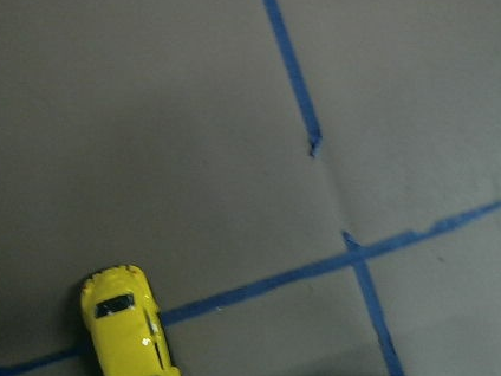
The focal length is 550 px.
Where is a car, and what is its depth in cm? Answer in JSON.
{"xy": [118, 306], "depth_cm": 34.3}
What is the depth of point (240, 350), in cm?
37.9
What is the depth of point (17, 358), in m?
0.37
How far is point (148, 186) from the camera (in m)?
0.38
